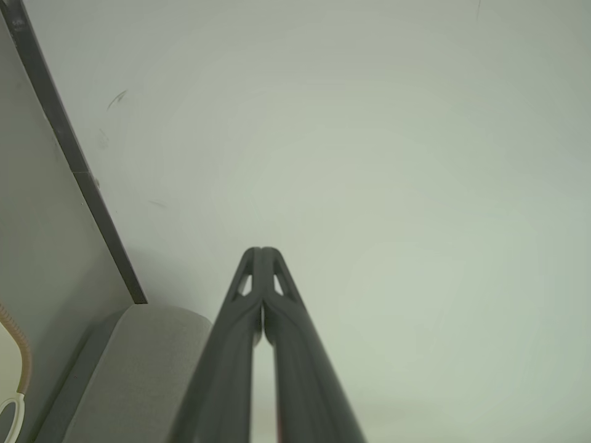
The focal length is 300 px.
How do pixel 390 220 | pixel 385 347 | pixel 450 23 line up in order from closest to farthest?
pixel 450 23
pixel 390 220
pixel 385 347

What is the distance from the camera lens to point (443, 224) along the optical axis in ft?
1.533

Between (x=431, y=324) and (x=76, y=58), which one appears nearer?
(x=76, y=58)

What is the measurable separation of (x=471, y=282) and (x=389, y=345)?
7.65 inches

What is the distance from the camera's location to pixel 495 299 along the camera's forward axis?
20.82 inches

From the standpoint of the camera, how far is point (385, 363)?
0.628 metres

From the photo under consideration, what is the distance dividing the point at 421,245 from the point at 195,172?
365mm

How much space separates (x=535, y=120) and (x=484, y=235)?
0.168 meters

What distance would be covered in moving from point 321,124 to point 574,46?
306 millimetres

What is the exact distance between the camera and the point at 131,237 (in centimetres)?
49.0

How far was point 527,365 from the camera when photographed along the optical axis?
25.02 inches

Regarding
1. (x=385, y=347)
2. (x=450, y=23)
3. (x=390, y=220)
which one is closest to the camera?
(x=450, y=23)

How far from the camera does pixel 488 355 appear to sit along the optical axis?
0.594m

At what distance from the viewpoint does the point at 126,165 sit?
43.2 cm

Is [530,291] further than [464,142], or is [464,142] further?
[530,291]

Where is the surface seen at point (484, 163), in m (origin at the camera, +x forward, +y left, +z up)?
(0.427, -0.255, 0.078)

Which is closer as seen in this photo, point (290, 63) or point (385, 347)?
point (290, 63)

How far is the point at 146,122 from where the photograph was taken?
405 mm

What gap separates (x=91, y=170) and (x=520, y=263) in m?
0.692

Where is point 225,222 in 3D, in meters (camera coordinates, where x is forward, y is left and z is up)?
(0.472, 0.112, -0.001)

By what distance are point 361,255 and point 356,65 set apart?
27.2cm

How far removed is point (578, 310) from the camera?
0.575 meters

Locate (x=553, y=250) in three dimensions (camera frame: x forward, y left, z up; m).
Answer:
(0.487, -0.401, -0.046)
